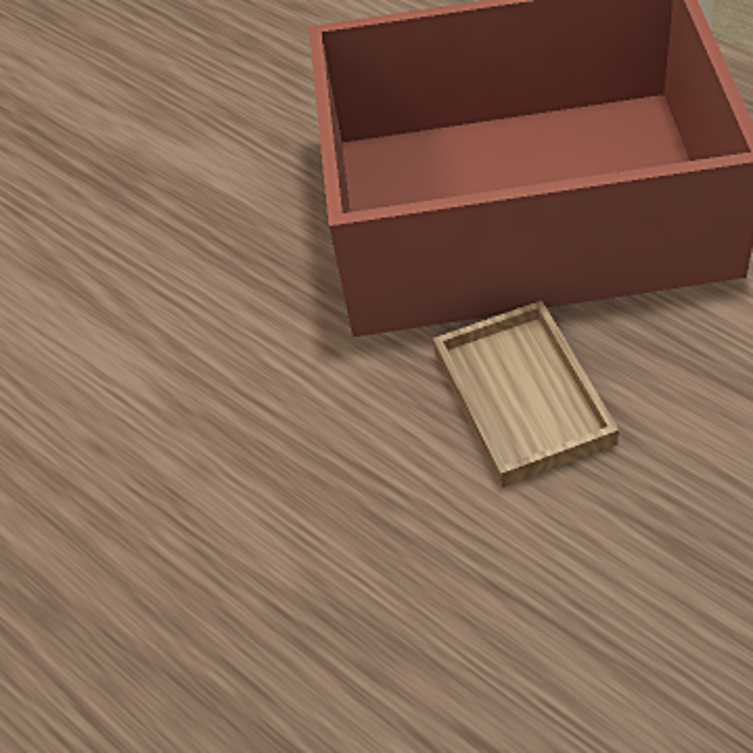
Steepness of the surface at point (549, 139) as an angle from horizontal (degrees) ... 0°
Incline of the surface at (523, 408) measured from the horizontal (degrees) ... 0°
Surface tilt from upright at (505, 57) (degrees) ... 0°
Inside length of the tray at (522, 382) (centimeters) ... 7.4 cm
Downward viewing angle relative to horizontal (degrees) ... 52°
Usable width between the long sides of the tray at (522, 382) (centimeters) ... 4.8 cm
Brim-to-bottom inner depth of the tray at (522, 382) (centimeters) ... 0.8 cm
